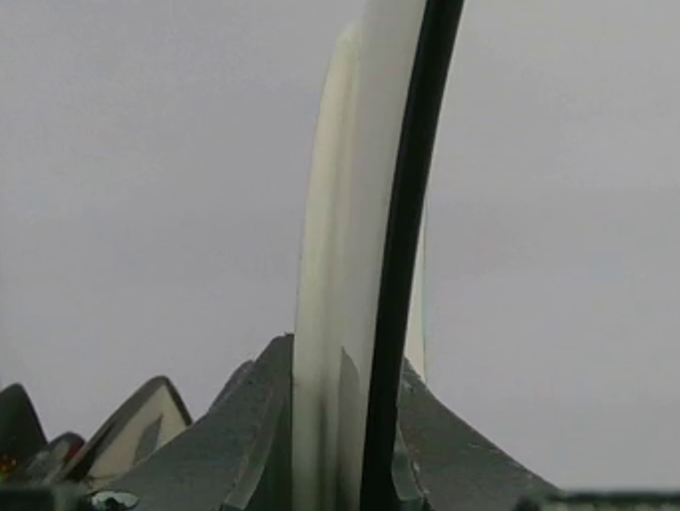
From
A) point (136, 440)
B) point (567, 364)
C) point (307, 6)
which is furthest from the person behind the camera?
point (567, 364)

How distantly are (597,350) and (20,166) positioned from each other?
0.443m

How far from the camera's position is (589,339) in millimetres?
564

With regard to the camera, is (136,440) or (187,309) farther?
(187,309)

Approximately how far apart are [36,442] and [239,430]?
0.286 m

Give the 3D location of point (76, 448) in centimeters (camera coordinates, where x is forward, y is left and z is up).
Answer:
(29.5, 10.0, -7.3)

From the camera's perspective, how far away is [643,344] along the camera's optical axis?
561mm

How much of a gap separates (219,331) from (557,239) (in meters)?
0.258

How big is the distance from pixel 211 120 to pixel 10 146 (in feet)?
0.498

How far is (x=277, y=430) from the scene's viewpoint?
9.7 cm

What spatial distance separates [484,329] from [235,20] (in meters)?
0.280

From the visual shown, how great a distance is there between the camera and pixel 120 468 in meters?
0.282

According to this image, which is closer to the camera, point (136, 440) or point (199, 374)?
point (136, 440)

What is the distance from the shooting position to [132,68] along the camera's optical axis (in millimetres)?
549

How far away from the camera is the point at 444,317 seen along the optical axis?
572 mm

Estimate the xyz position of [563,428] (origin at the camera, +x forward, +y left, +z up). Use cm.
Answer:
(58.0, -16.7, -12.9)

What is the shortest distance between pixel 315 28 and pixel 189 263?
193 mm

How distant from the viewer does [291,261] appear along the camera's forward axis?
57.5 cm

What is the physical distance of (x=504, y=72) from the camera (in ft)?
1.730

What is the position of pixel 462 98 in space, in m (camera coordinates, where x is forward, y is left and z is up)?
(0.534, -0.083, 0.107)

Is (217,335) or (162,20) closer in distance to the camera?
(162,20)

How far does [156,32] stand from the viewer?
54.0 cm

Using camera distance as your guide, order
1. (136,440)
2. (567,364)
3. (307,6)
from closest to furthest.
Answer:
(136,440) < (307,6) < (567,364)
